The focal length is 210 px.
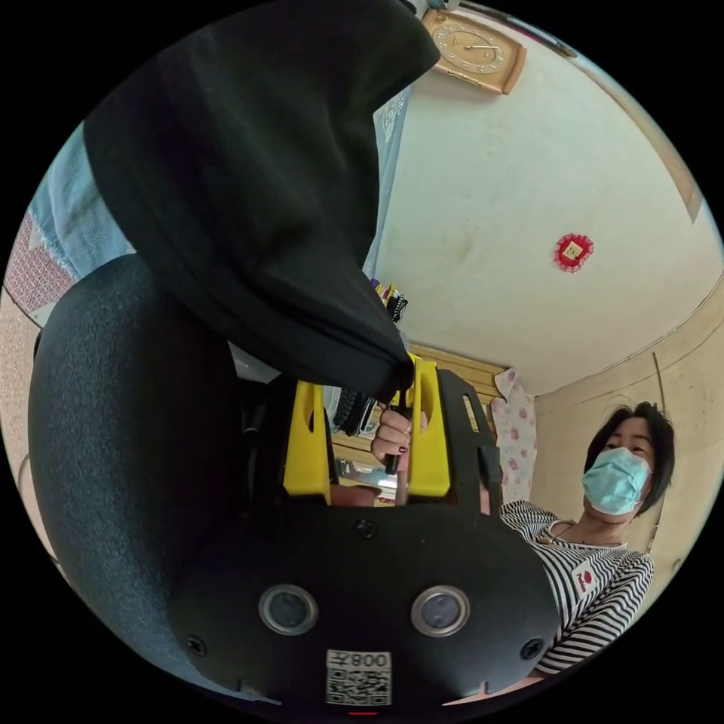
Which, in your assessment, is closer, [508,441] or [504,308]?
[504,308]

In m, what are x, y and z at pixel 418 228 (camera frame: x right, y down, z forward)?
(0.294, -0.786, 1.008)

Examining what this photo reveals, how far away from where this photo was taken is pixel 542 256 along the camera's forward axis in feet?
2.910

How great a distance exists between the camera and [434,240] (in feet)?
3.486

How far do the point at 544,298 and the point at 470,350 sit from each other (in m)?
0.930

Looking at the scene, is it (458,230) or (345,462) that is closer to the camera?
(458,230)

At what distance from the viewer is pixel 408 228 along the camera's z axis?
3.366 feet

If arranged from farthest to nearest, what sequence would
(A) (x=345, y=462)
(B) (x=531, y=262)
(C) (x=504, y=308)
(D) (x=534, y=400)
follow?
(D) (x=534, y=400)
(A) (x=345, y=462)
(C) (x=504, y=308)
(B) (x=531, y=262)

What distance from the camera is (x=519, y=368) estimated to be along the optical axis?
200.3 cm

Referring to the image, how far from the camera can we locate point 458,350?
2067 mm

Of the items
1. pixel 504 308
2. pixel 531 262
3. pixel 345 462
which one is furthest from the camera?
pixel 345 462

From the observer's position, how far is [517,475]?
168.6 cm

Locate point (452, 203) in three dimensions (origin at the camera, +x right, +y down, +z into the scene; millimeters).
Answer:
(434, -830, 815)

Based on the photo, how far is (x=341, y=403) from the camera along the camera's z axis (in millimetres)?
1078

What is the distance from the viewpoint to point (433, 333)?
6.321 ft

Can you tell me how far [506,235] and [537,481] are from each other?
258.8 centimetres

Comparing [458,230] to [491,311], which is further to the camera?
[491,311]

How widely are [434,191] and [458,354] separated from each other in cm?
164.0

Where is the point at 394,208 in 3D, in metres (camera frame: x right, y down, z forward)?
(0.151, -0.847, 0.925)

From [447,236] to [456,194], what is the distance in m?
0.267

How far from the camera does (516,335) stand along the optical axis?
5.195ft

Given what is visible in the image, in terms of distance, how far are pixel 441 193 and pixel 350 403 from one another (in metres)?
1.170

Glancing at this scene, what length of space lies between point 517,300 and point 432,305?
659mm
